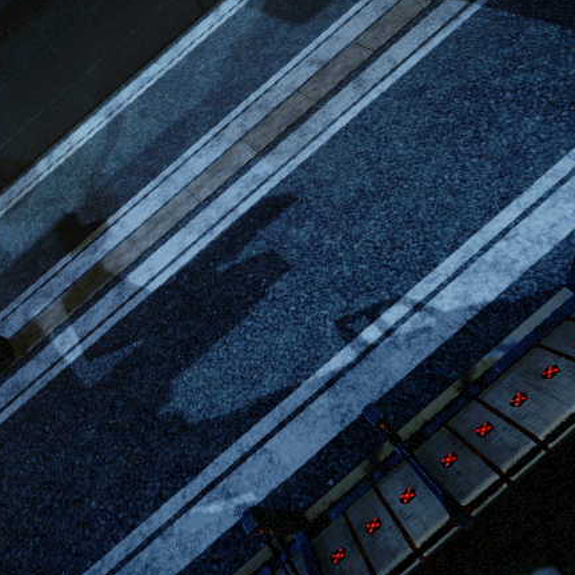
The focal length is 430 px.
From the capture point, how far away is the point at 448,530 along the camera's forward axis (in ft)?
9.18

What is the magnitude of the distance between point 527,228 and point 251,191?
3.85 metres

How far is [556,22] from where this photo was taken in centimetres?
603

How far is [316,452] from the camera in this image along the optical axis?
4.35m

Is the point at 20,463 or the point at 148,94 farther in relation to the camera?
the point at 148,94

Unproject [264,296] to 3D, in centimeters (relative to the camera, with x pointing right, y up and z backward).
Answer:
(-30, -14, -562)

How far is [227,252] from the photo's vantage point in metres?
6.27

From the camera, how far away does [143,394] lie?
5589 millimetres

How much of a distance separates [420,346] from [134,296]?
14.2ft

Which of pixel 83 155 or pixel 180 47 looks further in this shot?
pixel 180 47

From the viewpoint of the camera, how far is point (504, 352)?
4.13 meters

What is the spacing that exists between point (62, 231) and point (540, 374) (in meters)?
8.15

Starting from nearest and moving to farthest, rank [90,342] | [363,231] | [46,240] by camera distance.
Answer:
[363,231] < [90,342] < [46,240]

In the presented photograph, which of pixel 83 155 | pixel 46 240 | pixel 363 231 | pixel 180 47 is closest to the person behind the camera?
pixel 363 231

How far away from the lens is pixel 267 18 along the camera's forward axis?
29.9 feet

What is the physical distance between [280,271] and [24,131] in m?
7.56

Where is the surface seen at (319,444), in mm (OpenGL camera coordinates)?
(336, -1667, -4387)

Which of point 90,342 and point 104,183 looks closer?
point 90,342

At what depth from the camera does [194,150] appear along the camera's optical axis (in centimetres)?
785

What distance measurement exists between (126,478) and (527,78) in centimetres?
720

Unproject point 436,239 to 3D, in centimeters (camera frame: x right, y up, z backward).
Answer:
(176, 55, -507)

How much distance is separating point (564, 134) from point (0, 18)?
32.0ft

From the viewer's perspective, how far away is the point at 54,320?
700cm
